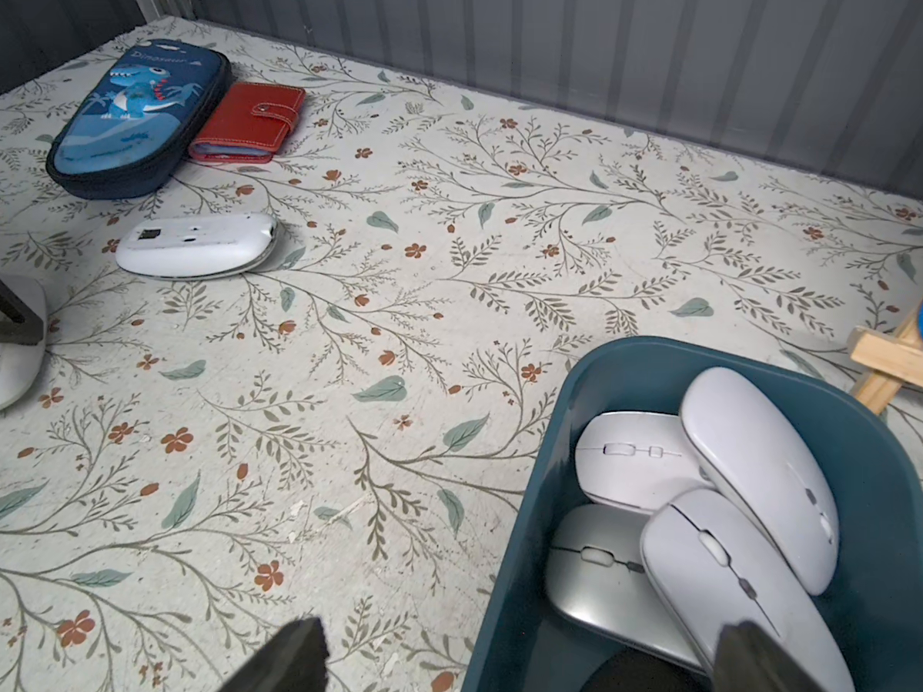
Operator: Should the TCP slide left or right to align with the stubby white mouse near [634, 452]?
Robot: right
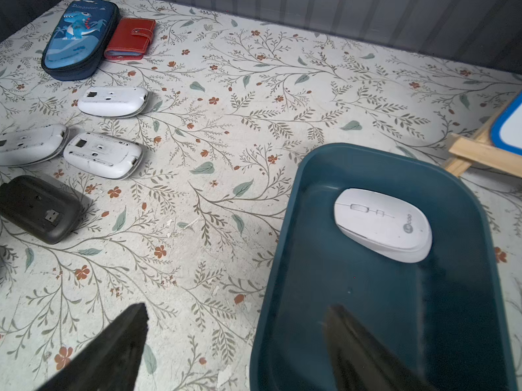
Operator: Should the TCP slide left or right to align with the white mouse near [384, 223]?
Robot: right
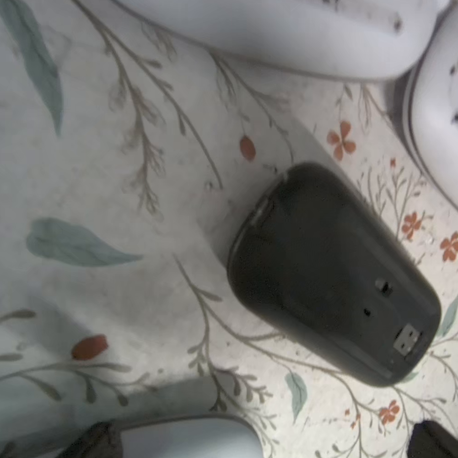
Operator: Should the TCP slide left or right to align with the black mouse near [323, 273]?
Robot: right
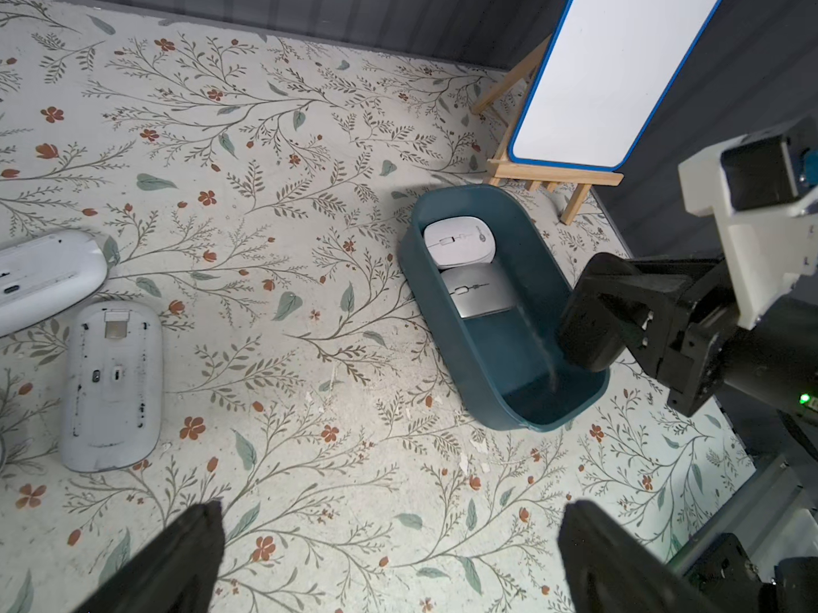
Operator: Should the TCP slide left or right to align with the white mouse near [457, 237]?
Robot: right
